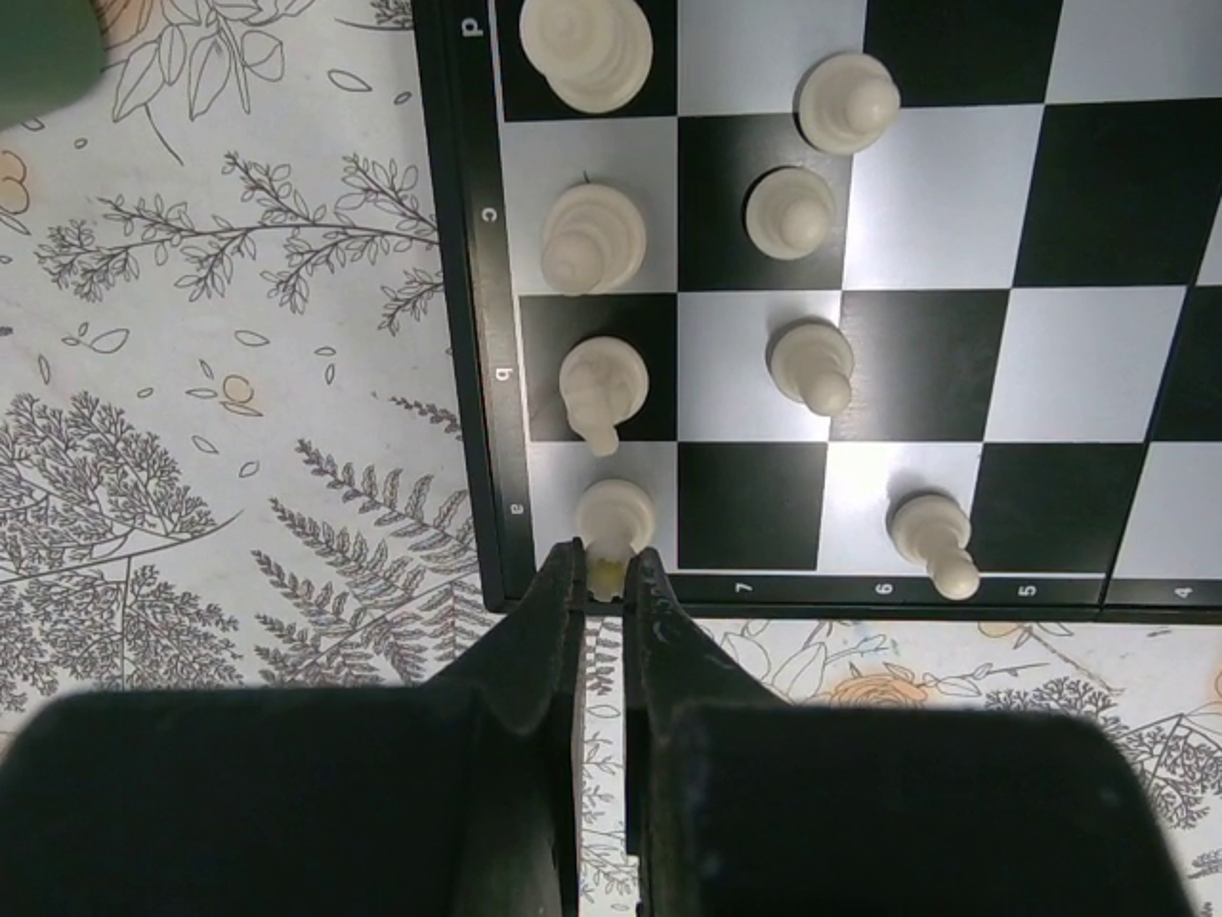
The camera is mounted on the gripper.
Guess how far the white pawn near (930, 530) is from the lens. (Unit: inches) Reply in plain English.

The white pawn near (930, 530) has a depth from the camera of 6.1 in.

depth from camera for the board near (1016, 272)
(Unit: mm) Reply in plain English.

Seen from the camera, the board near (1016, 272) lies at a depth of 139 mm.

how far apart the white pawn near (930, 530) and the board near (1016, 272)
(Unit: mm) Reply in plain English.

The distance from the white pawn near (930, 530) to the board near (1016, 272) is 53 mm.

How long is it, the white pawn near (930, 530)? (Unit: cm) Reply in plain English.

The longest side of the white pawn near (930, 530) is approximately 2.2 cm.

